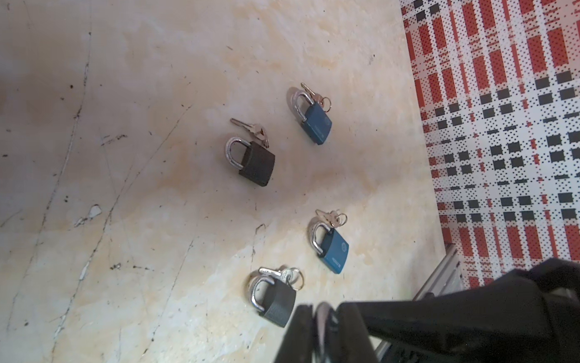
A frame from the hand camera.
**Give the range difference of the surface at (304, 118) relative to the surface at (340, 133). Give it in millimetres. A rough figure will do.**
-65 millimetres

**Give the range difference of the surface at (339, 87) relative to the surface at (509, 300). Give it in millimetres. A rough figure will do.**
291 millimetres

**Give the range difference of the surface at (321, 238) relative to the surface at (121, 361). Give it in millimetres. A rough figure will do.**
135 millimetres

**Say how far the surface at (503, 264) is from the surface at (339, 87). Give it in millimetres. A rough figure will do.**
559 millimetres

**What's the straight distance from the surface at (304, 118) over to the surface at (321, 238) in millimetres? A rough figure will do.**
132 millimetres

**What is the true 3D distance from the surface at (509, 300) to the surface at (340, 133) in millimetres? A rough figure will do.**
303 millimetres

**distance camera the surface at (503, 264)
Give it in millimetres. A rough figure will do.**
603 millimetres

